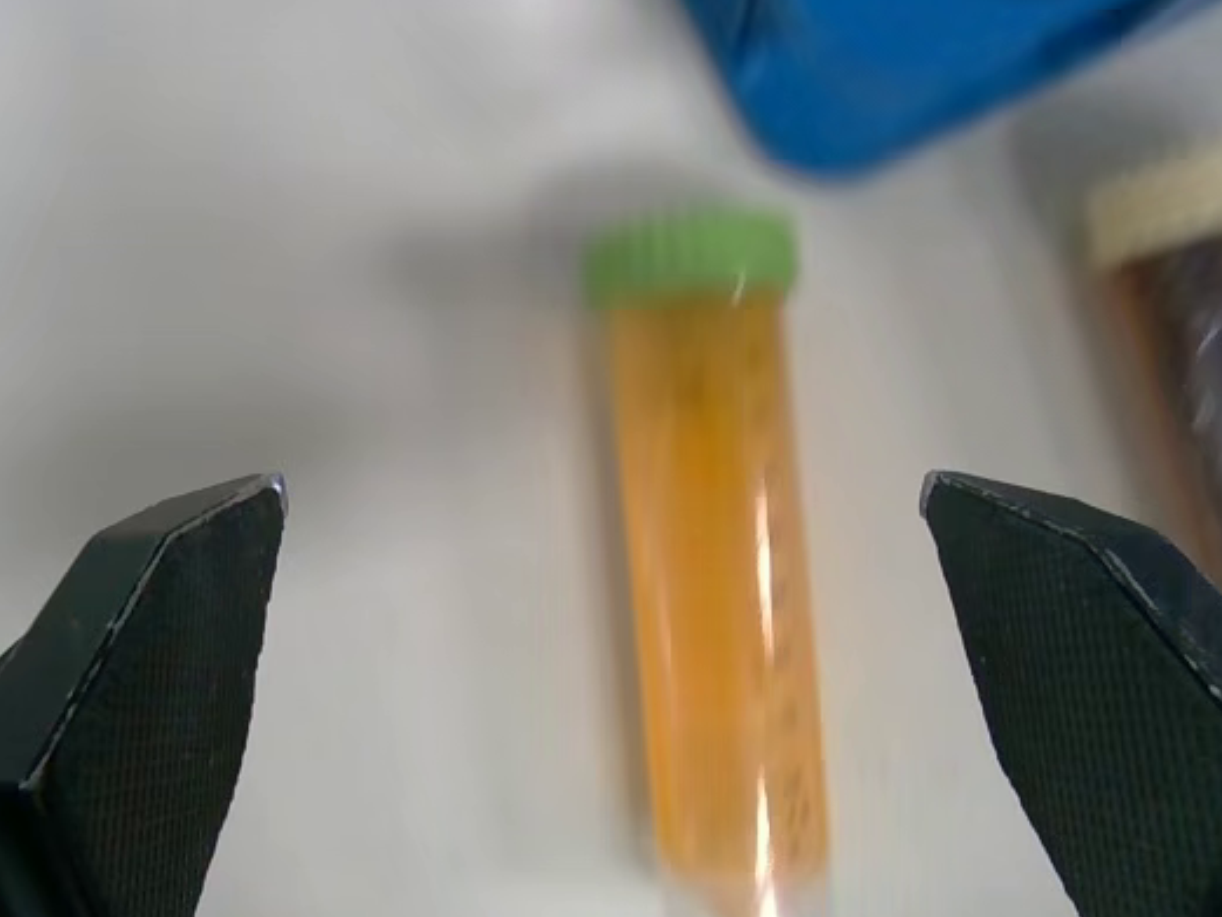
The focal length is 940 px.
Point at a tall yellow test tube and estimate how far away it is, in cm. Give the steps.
Position in the image: (686, 291)
Opposite edges: (633, 605), (809, 595)
Size in pixels = sqrt((809 - 633)**2 + (605 - 595)**2) = 176 px
Physical size ~ 2.9 cm
Distance = focal length * physical size / size in pixels = 940 * 2.9 / 176 = 15.5 cm
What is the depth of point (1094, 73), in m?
0.160
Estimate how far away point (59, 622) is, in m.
0.067
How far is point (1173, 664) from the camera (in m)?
0.063
